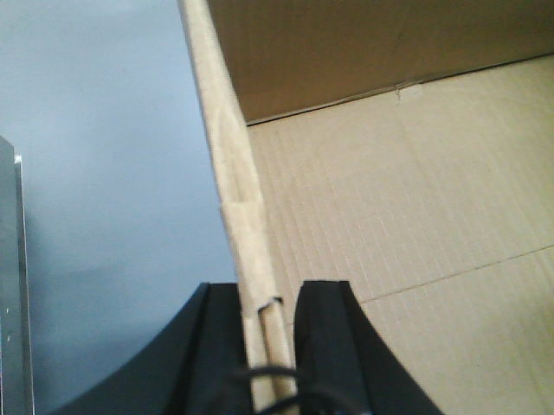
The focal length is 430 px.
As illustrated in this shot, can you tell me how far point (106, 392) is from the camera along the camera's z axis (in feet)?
0.221

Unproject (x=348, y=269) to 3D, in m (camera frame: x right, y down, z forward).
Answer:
(0.055, 0.055, 0.290)

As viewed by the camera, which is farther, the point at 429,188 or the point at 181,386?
the point at 429,188

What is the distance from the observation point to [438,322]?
0.277 meters

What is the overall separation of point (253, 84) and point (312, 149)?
7.0cm

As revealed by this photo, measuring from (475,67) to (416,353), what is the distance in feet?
0.717

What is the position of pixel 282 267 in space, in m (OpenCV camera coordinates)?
(0.010, 0.054, 0.289)

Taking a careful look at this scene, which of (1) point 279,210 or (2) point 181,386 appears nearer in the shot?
(2) point 181,386

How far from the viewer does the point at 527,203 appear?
1.053 feet

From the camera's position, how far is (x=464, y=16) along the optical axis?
0.289 metres

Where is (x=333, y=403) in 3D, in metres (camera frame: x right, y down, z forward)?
(0.010, 0.034, 0.068)

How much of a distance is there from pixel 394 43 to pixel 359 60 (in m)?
0.025

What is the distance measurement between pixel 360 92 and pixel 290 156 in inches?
2.90

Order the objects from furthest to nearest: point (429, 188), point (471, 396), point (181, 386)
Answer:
point (429, 188)
point (471, 396)
point (181, 386)

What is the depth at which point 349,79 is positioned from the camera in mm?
310

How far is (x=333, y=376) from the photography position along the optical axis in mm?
73

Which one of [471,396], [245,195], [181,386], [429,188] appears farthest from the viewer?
[429,188]

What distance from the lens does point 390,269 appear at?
294mm

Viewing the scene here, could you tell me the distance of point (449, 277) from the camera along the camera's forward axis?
0.290 m

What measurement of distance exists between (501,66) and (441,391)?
246 mm

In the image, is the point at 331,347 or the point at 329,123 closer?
the point at 331,347

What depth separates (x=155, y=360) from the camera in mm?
76

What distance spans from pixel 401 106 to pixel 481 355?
184 mm
